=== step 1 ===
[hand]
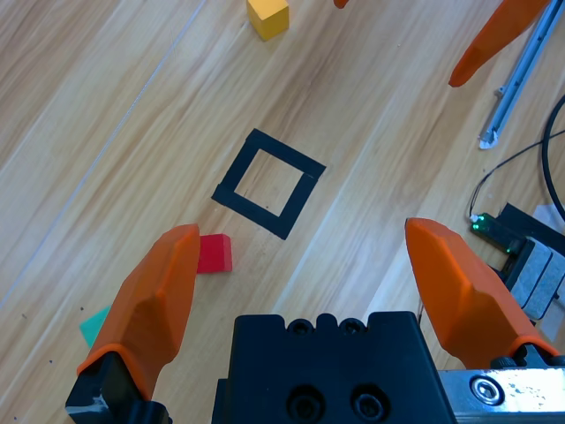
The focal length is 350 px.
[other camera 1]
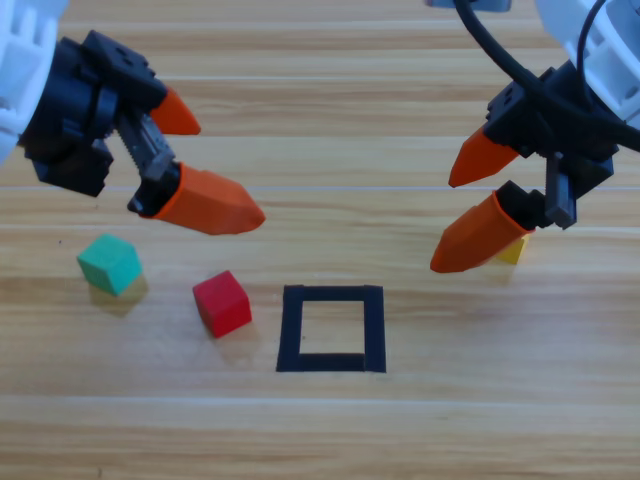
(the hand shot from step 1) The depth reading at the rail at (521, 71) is 419 mm.
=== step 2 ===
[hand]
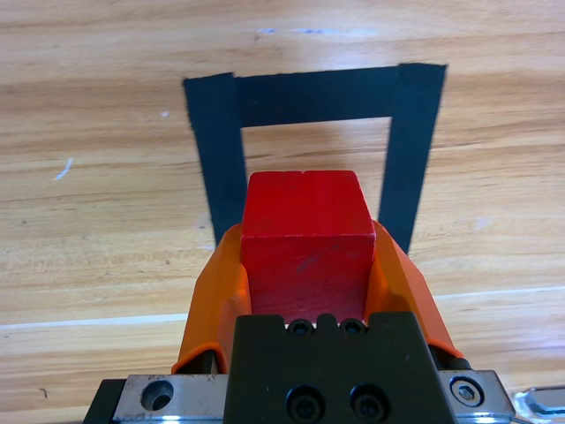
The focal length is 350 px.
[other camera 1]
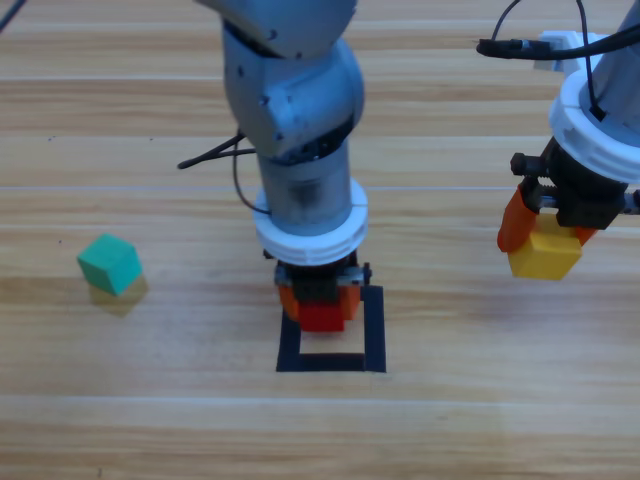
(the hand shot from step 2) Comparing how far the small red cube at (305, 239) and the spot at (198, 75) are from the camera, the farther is the spot at (198, 75).
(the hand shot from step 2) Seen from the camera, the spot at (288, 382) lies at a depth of 64 mm.
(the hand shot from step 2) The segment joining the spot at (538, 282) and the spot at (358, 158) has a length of 144 mm.
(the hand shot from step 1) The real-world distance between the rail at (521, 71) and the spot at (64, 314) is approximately 622 mm.
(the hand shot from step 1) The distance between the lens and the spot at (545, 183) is 403 mm.
